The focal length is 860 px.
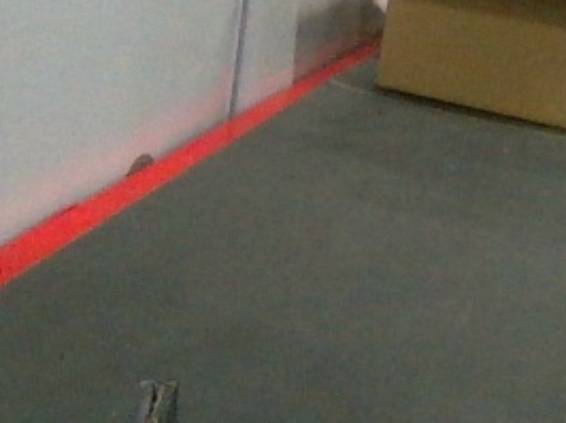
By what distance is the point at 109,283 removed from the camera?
2.366ft

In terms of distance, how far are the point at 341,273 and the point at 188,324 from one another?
7.11 inches

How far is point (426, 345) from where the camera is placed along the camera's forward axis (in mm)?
692

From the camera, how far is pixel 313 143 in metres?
1.182

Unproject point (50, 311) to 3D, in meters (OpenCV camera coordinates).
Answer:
(-0.182, 0.077, 0.665)

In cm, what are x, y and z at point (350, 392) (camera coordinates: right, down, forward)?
(4.7, 13.0, 61.3)

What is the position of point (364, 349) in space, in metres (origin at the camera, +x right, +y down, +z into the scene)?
(0.063, 0.109, 0.671)

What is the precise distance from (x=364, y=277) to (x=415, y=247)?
10.6 centimetres

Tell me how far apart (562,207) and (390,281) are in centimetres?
37.4

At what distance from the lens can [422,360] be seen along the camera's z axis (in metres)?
0.669

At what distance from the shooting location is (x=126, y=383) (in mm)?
587

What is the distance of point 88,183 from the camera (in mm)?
910

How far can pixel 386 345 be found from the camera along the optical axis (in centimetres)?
68.3

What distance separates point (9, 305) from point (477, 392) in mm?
363

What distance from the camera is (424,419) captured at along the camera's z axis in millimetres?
593

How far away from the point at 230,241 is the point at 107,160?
7.72 inches

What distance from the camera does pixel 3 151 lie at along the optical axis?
2.478ft
